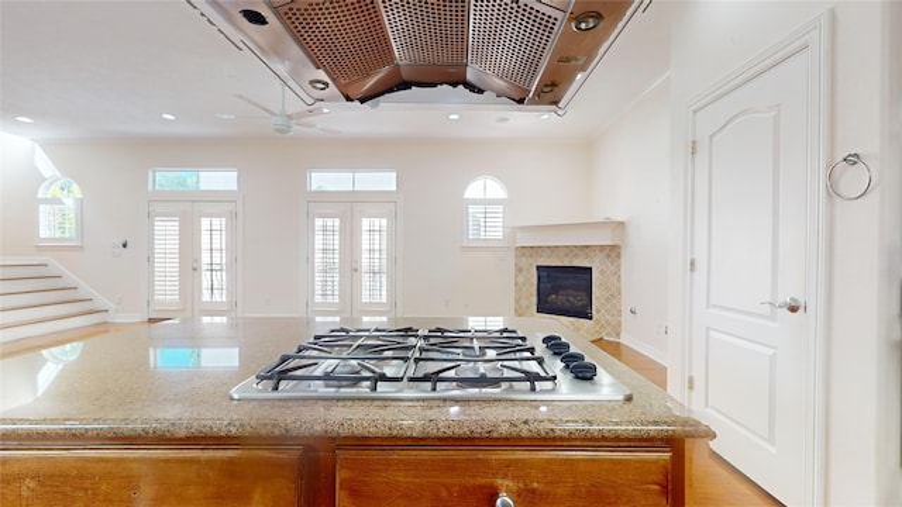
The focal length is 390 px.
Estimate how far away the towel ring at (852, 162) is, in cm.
145.0
